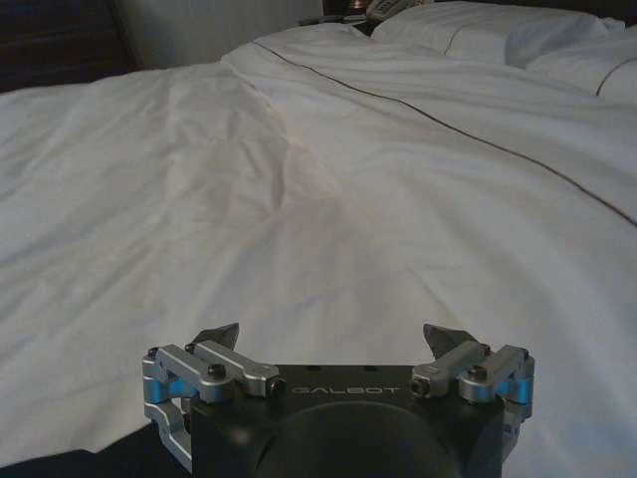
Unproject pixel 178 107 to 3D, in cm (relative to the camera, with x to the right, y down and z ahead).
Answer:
(-33.3, -33.2, 95.4)

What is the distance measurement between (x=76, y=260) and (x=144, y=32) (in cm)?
300.3

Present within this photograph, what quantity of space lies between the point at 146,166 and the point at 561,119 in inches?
25.63

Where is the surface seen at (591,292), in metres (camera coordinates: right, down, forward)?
(0.216, 0.039, 0.300)

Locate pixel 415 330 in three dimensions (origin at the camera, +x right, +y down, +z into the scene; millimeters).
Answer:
(96, 83, 367)

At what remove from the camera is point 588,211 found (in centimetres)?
33.8

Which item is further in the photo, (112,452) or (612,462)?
(112,452)

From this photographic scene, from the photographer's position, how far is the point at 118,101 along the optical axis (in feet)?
3.542

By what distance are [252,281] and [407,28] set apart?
1.311 metres

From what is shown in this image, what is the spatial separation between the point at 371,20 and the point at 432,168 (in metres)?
1.725

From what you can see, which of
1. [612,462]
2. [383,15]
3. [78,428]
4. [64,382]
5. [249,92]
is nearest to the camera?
[612,462]

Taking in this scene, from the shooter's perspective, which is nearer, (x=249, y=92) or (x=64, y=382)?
(x=64, y=382)

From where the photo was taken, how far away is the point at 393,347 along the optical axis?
356 mm

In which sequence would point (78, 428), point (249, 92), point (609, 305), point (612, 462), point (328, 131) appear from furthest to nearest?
1. point (249, 92)
2. point (328, 131)
3. point (78, 428)
4. point (609, 305)
5. point (612, 462)

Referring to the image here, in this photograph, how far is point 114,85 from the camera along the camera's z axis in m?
1.238

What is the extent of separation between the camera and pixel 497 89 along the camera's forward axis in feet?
1.878

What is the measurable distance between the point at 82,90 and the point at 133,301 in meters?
1.113

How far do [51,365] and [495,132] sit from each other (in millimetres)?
549

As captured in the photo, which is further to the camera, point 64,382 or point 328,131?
point 328,131

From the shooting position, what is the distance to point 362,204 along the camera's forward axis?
0.525 m

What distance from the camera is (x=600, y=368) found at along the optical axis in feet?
0.894

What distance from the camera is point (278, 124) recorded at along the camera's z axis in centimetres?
86.1

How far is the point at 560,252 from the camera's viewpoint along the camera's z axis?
0.327 m
